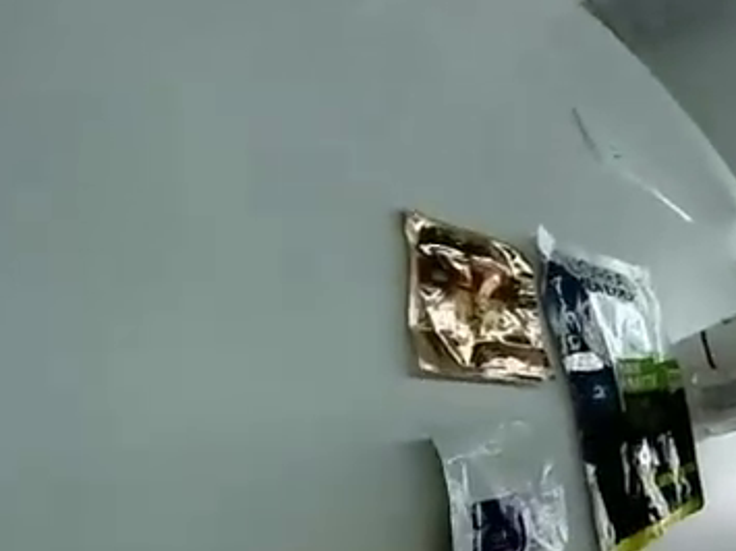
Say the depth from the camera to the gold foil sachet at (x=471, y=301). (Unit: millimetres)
158

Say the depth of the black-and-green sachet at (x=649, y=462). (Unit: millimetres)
165

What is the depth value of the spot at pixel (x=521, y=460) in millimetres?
139

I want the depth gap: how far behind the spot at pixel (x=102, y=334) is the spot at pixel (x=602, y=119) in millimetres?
262

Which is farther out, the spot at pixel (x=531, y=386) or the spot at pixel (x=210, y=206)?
spot at pixel (x=531, y=386)

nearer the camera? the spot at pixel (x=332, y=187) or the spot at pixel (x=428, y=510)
spot at pixel (x=428, y=510)

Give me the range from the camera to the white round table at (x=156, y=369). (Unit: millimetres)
101

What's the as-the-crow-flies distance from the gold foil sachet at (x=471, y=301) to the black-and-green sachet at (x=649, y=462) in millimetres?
124

